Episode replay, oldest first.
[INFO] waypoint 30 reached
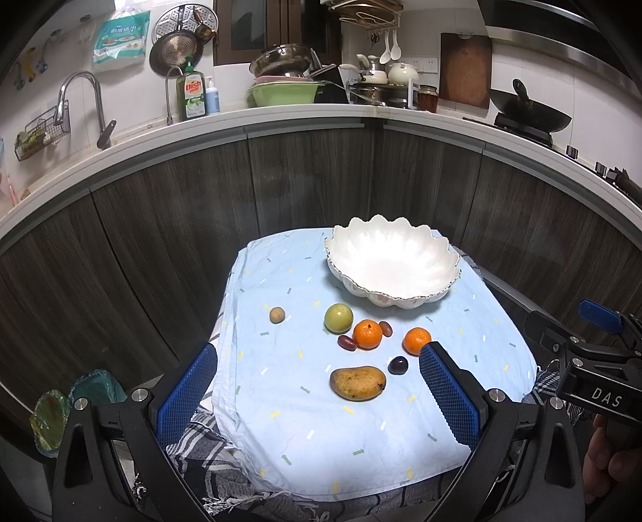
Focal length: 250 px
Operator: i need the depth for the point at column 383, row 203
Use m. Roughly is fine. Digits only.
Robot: 0.83
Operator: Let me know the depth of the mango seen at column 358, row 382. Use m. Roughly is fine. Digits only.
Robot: 0.29
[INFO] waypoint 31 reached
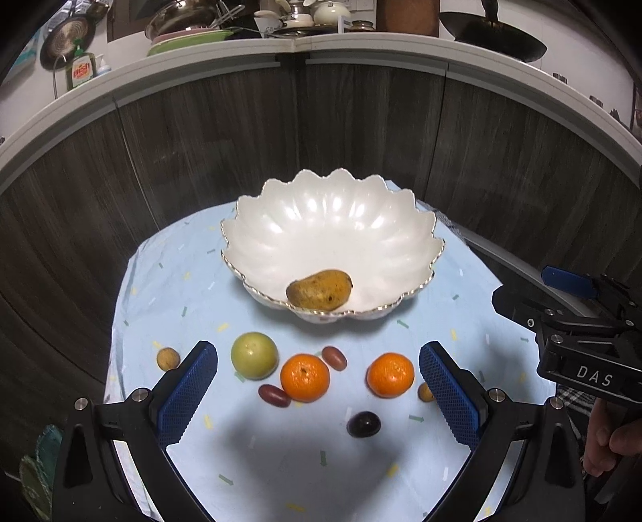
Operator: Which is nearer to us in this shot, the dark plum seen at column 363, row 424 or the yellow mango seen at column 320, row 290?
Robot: dark plum
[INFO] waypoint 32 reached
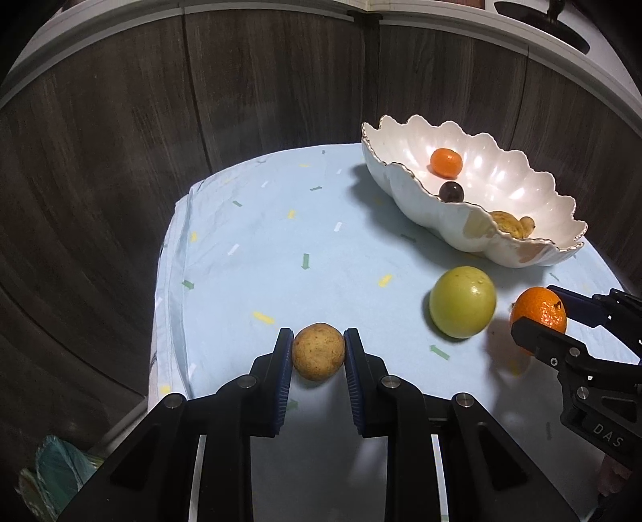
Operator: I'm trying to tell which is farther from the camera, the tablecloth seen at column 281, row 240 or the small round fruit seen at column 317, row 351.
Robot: tablecloth
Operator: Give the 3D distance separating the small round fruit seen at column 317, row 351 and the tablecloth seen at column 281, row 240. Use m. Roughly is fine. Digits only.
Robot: 0.13
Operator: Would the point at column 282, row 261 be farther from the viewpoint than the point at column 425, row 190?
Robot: Yes.
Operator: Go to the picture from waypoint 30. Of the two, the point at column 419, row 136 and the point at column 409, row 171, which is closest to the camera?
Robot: point at column 419, row 136
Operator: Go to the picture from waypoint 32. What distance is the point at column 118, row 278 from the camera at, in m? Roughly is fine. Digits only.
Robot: 0.30
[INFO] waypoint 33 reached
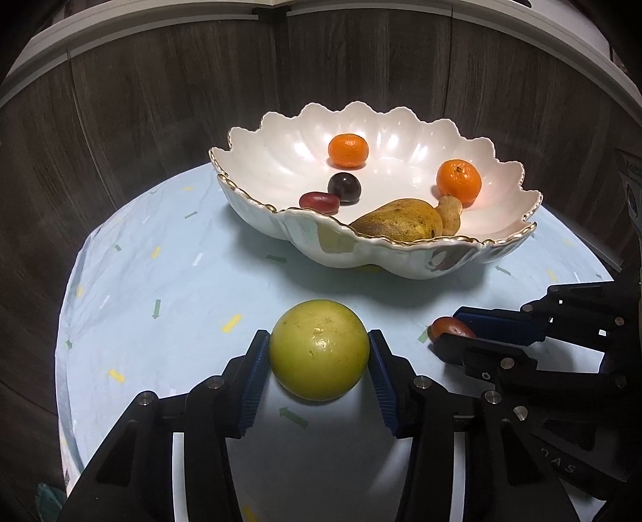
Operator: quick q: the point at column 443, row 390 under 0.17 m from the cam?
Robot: Yes.
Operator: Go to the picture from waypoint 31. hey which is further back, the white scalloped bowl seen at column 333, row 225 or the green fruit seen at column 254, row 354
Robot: white scalloped bowl
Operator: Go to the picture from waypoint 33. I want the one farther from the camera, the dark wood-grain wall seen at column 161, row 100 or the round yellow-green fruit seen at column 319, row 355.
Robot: dark wood-grain wall
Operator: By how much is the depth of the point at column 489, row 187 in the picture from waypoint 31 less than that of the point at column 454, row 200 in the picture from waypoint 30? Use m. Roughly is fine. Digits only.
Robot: 0.22
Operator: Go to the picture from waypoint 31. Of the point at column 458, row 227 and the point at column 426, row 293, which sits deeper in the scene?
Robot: point at column 458, row 227
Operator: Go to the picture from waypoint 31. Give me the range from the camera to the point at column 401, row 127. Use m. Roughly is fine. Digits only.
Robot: 0.43
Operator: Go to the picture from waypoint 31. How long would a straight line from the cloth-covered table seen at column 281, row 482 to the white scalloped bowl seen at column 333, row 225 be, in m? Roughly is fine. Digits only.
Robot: 0.35
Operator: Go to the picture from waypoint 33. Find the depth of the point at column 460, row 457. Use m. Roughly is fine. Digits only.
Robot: 0.08
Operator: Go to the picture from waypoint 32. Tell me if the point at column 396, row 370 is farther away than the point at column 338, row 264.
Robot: No.
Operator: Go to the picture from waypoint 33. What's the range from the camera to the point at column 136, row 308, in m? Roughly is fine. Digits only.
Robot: 0.15
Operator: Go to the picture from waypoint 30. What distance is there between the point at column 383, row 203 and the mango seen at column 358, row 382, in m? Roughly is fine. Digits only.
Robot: 0.69
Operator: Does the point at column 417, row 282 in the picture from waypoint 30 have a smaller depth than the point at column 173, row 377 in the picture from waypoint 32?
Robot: No.
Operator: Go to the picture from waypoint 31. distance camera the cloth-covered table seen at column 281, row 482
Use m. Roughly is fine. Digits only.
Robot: 0.16
